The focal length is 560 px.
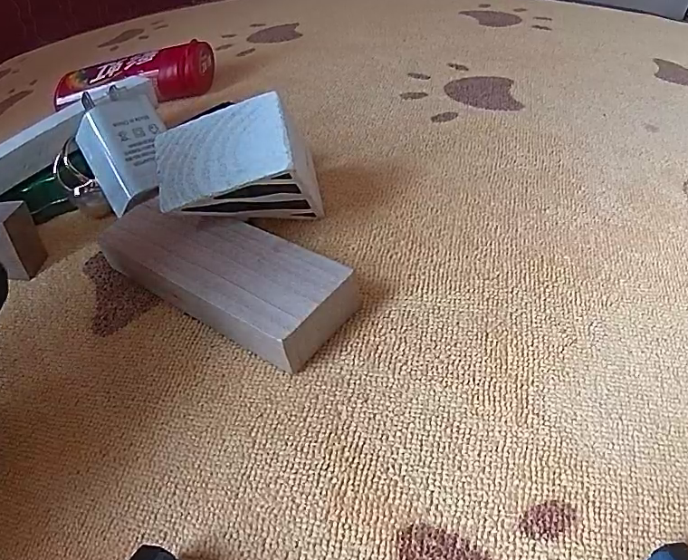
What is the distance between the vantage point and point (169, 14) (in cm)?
46.6

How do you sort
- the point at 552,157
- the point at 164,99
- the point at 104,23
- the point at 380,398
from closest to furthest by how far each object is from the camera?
the point at 380,398, the point at 552,157, the point at 164,99, the point at 104,23

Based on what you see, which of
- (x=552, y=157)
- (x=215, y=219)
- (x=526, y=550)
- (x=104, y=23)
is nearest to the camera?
(x=526, y=550)

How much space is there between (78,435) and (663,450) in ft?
0.501

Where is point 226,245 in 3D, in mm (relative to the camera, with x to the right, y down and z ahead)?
(-35, -11, 164)

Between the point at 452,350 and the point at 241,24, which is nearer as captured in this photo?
the point at 452,350

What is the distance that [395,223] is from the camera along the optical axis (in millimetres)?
185

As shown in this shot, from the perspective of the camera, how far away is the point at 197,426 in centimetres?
13.5

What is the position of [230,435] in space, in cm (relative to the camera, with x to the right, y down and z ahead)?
(-2.9, 3.7, 13.2)

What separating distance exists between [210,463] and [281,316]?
4.0cm

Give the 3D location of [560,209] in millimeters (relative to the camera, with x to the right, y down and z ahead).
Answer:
(74, -27, 185)

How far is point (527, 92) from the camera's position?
0.840ft

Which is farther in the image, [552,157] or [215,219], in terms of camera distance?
[552,157]

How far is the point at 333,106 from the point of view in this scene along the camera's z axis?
257 mm

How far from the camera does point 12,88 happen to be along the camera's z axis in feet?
1.339

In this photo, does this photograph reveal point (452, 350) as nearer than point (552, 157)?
Yes

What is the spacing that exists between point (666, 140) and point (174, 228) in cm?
21.1

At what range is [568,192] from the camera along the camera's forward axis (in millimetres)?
193

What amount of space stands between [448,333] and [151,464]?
3.34 inches

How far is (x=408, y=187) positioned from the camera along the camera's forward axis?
200 mm

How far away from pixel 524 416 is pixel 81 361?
0.129 meters

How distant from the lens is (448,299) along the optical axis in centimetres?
15.7

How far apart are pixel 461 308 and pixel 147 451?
9.3 centimetres
